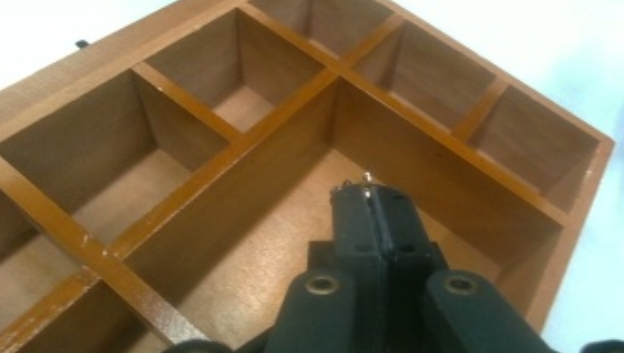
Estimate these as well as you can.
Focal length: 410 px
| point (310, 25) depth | 27.1cm. |
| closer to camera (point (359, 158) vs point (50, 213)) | Point (50, 213). |
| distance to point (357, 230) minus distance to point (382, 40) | -12.5cm. |
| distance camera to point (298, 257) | 19.2cm. |
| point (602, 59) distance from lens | 32.9cm. |
